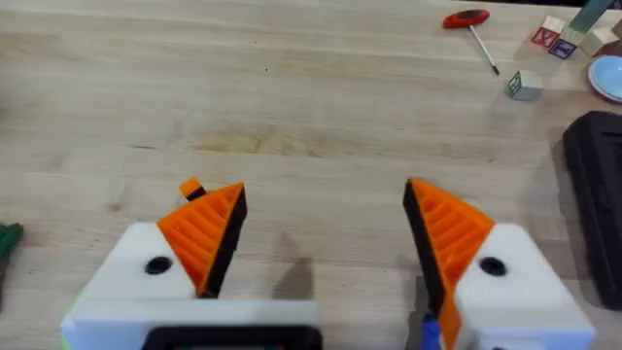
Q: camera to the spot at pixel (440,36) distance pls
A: Approximately 568 millimetres.
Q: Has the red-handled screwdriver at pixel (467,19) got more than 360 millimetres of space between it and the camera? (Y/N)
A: Y
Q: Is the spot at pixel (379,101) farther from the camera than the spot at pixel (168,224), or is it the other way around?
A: Probably the spot at pixel (379,101).
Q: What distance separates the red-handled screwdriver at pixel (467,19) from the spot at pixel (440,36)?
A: Approximately 50 millimetres.
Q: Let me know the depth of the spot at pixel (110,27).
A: I'd say 562 millimetres.
